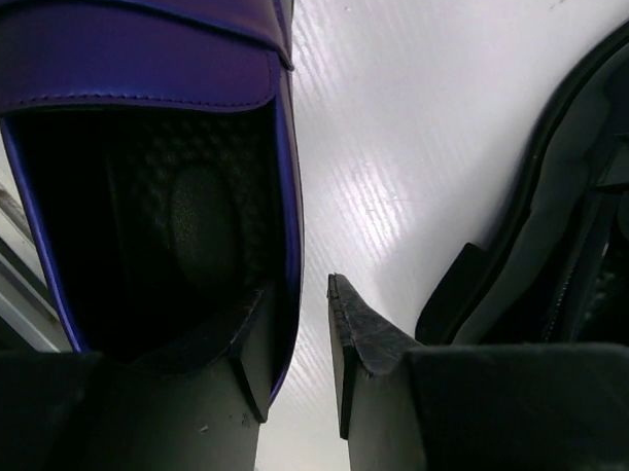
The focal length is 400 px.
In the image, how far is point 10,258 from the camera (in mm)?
199

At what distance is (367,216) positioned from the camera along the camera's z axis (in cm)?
22.2

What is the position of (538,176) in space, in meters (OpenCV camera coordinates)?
(0.118, -0.031, 0.209)

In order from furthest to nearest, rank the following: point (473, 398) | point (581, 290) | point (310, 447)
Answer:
point (310, 447) → point (581, 290) → point (473, 398)

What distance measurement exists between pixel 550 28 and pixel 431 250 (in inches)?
5.08

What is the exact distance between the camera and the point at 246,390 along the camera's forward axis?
0.095m

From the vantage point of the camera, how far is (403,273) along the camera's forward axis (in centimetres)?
23.8

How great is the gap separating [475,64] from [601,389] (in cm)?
20.4

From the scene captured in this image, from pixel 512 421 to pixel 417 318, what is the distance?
0.228 m

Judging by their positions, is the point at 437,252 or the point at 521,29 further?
the point at 437,252

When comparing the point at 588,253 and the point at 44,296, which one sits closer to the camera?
the point at 588,253

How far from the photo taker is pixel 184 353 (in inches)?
3.06

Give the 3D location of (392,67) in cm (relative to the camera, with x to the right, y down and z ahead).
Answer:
(3.8, -8.2, 19.6)

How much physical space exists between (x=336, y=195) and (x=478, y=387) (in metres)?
0.183

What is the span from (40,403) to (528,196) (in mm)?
225

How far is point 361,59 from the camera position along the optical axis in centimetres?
19.2

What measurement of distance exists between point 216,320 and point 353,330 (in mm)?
34

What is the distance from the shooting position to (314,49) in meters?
0.188

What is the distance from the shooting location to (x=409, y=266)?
9.33 inches

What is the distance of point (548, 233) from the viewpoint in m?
0.190

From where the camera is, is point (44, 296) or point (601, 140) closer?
point (601, 140)

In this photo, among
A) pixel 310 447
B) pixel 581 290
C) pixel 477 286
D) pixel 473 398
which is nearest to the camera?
pixel 473 398

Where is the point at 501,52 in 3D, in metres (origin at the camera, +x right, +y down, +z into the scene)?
(0.095, -0.092, 0.201)
